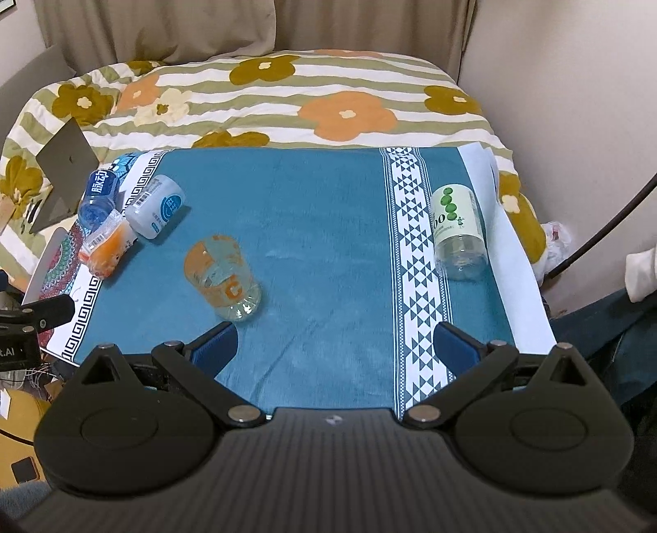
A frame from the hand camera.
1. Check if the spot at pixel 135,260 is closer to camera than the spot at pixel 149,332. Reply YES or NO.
NO
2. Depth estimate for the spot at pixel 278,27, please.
113.8 cm
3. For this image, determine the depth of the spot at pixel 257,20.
101.7 cm
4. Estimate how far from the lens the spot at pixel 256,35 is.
110.7 cm
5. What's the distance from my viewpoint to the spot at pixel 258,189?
43.4 cm
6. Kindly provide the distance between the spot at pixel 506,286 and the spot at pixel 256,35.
142.5 cm
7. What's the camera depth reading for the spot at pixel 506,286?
30.1 cm
